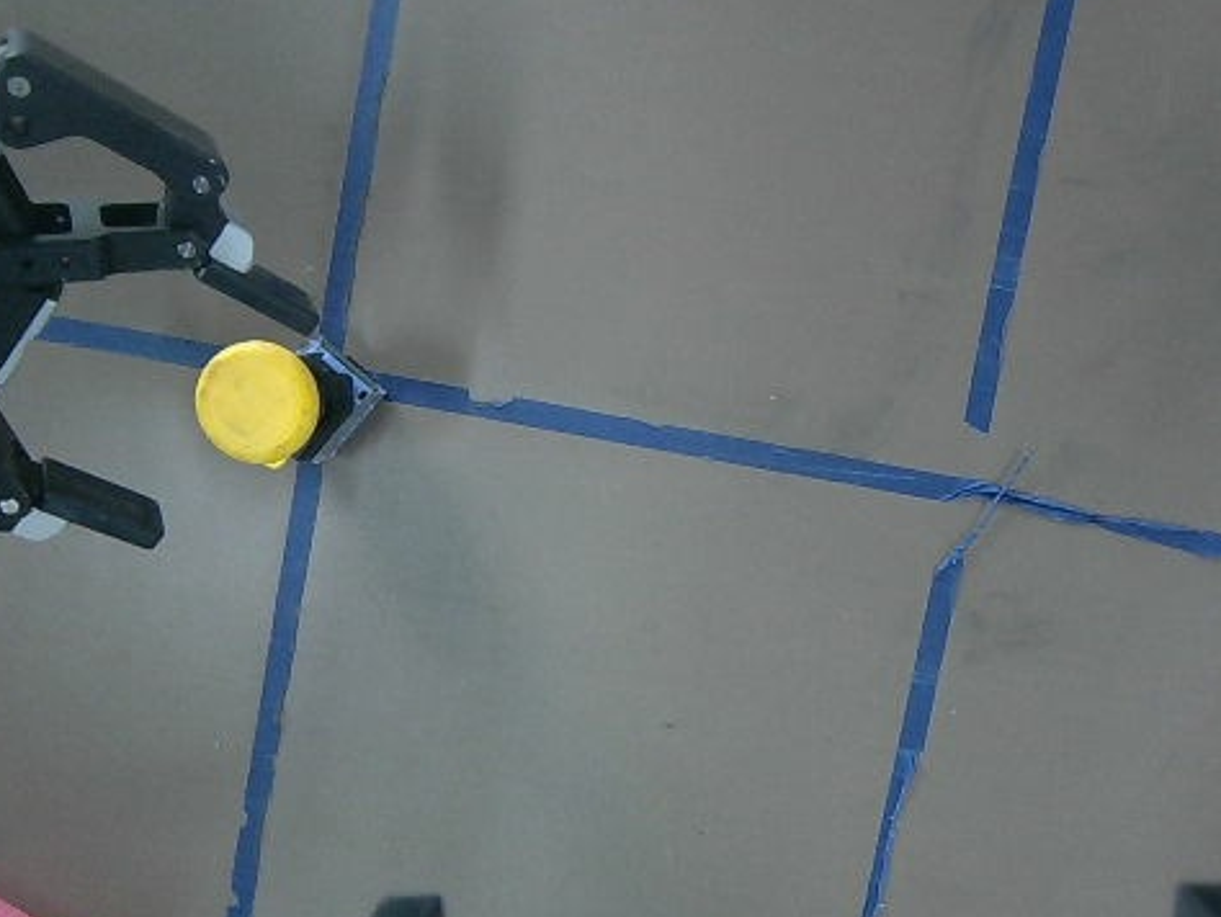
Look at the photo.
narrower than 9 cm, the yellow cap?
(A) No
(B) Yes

B

